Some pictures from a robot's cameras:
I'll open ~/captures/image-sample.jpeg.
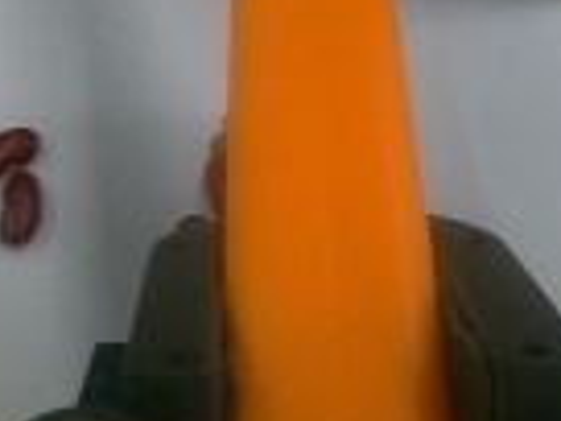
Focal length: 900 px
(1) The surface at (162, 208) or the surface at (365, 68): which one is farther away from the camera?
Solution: surface at (162, 208)
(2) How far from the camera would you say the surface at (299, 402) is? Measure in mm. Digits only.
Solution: 82
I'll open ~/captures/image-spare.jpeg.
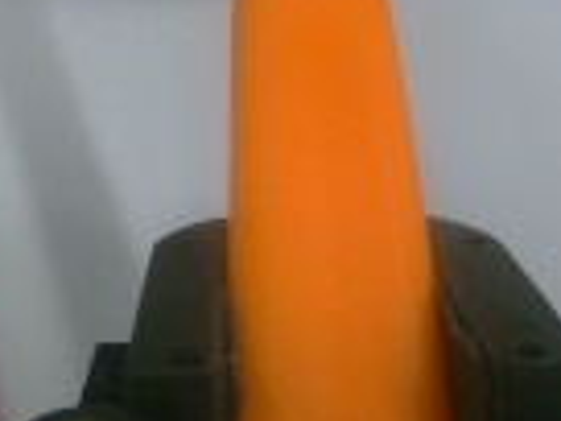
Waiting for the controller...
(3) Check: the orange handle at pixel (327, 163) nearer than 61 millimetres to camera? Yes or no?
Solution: No
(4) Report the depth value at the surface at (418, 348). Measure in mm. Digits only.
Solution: 85
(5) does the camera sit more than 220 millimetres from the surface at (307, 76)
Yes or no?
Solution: No
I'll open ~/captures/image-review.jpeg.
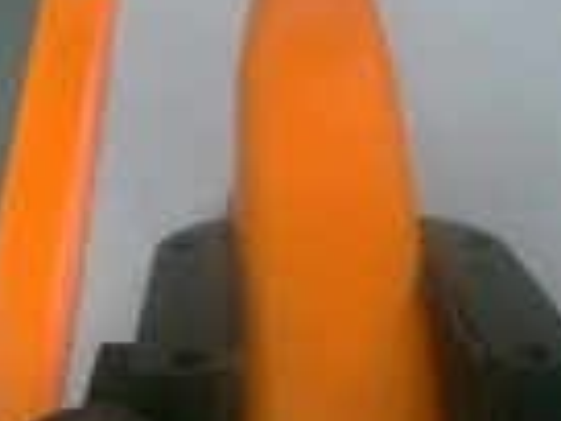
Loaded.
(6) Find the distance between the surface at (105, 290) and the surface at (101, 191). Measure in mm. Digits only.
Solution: 24
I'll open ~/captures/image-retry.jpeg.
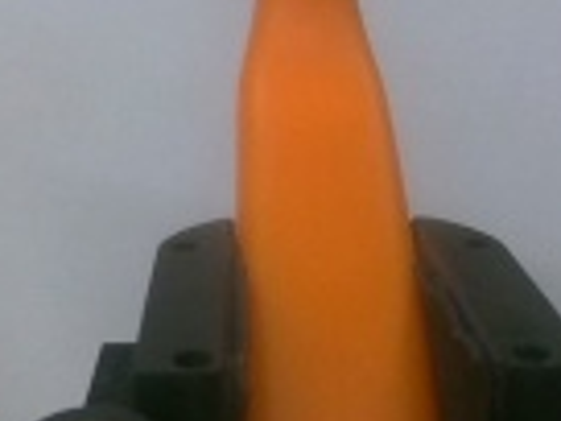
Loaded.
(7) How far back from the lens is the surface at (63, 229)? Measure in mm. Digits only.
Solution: 227
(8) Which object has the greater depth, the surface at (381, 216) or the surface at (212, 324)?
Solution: surface at (381, 216)
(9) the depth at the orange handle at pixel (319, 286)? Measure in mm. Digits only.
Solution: 98
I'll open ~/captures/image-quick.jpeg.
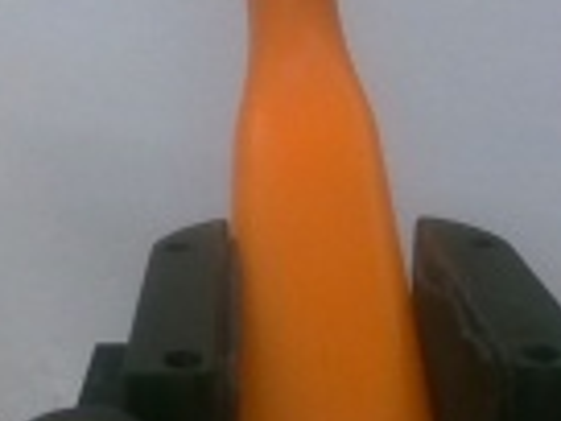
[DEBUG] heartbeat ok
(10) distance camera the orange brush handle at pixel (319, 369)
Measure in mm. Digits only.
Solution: 91
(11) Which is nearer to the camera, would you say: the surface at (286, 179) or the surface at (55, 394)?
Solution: surface at (286, 179)
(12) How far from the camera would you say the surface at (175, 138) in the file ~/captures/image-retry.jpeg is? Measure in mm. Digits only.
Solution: 249
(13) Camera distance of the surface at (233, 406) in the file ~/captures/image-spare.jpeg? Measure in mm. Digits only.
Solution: 82
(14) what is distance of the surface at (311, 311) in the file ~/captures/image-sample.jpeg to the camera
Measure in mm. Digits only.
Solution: 86
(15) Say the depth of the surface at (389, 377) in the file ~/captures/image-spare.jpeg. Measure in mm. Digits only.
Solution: 83
